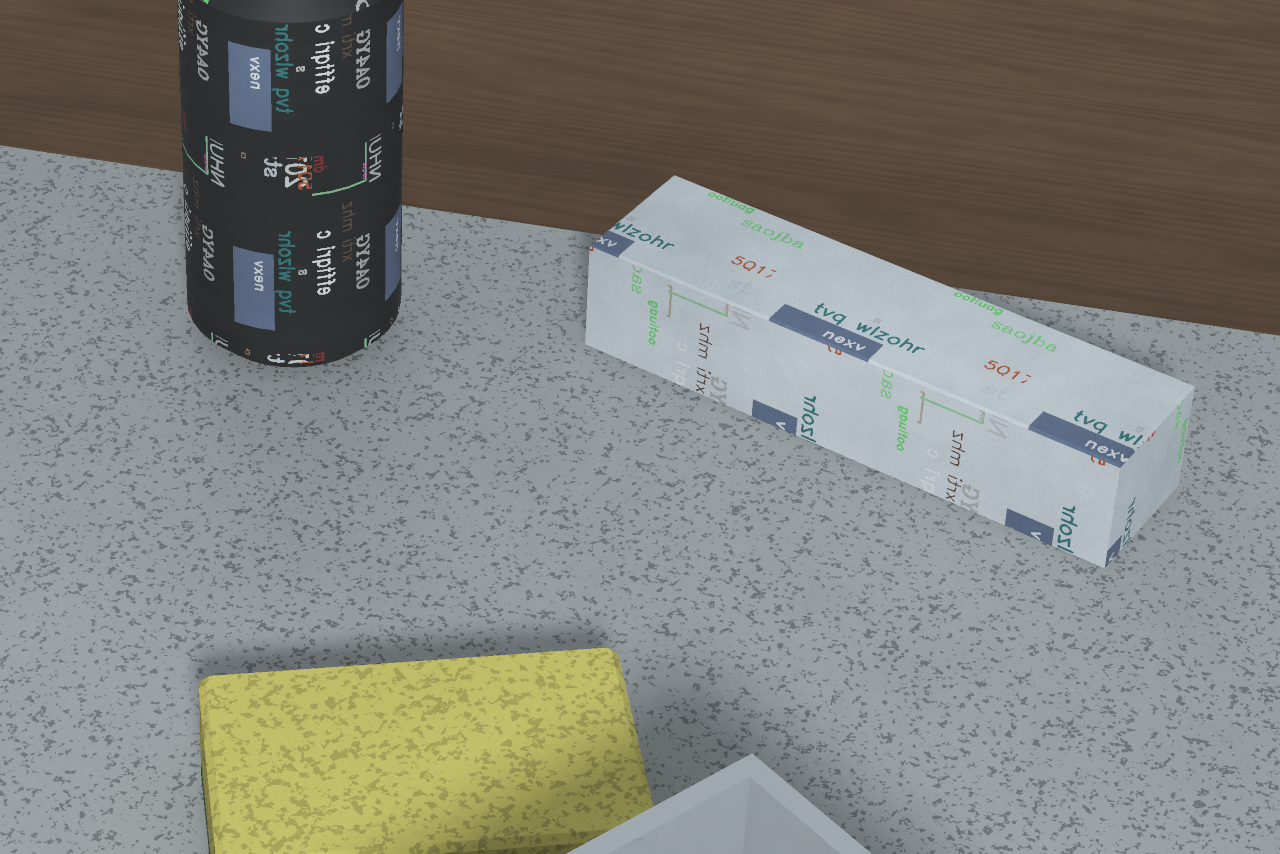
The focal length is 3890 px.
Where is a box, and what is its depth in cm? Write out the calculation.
Position in the image: (889, 368)
Endpoints: (590, 248), (1175, 487)
Size in pixels = sqrt((1175 - 590)**2 + (487 - 248)**2) = 632 px
True size ~ 19.0 cm
Depth = focal length * true size / size in pixels = 3890 * 19.0 / 632 = 116.9 cm
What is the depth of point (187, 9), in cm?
112.2
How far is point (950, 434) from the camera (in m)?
1.136
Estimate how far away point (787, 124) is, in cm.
262.4
